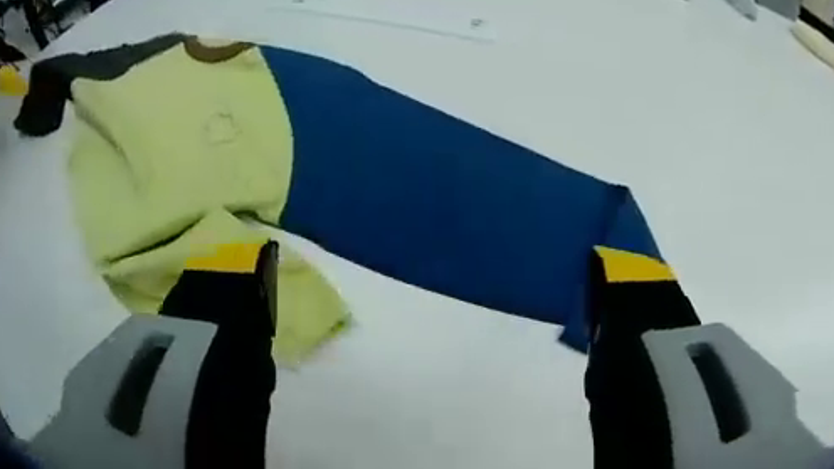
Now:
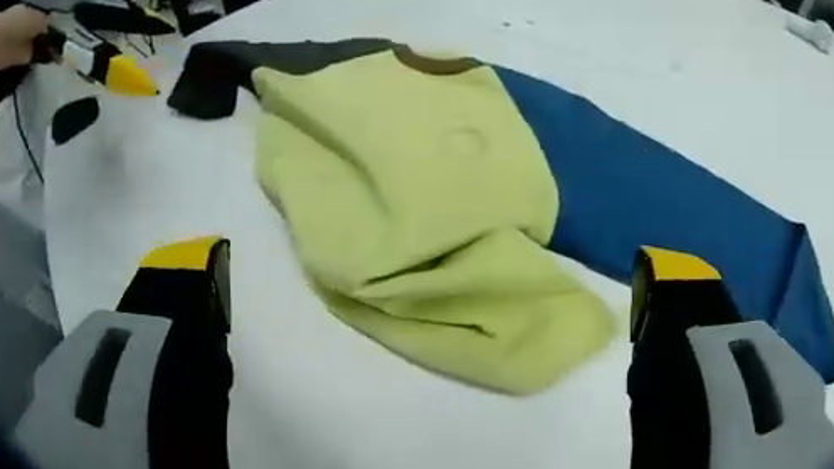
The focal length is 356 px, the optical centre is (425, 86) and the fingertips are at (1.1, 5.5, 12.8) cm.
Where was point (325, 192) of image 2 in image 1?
[105, 187]
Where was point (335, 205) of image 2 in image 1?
[109, 198]
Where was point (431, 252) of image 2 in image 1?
[156, 233]
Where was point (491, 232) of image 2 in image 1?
[207, 212]
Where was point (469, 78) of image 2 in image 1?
[242, 62]
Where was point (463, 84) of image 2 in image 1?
[237, 70]
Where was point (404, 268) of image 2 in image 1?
[138, 248]
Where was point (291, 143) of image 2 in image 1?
[90, 146]
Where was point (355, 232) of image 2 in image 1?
[116, 221]
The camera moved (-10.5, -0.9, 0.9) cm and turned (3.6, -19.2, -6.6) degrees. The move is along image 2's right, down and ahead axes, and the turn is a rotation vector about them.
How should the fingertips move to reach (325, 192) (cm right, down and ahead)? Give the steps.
In image 1: (105, 187)
Lens distortion: too large to triangulate
Depth ≈ 23.1 cm
Right of the camera ≈ -6.9 cm
Down from the camera ≈ 7.3 cm
From the fingertips = (right, down, depth) - fingertips = (-6.9, 7.3, 23.1) - (1.1, 5.5, 12.8) = (-8.0, 1.8, 10.3) cm
Between the fingers? no
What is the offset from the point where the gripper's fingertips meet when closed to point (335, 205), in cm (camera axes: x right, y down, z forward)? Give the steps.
In image 1: (109, 198)
Lens distortion: too large to triangulate
Depth ≈ 21.9 cm
Right of the camera ≈ -5.9 cm
Down from the camera ≈ 7.8 cm
From the fingertips = (right, down, depth) - fingertips = (-5.9, 7.8, 21.9) - (1.1, 5.5, 12.8) = (-7.0, 2.3, 9.1) cm
Between the fingers? no
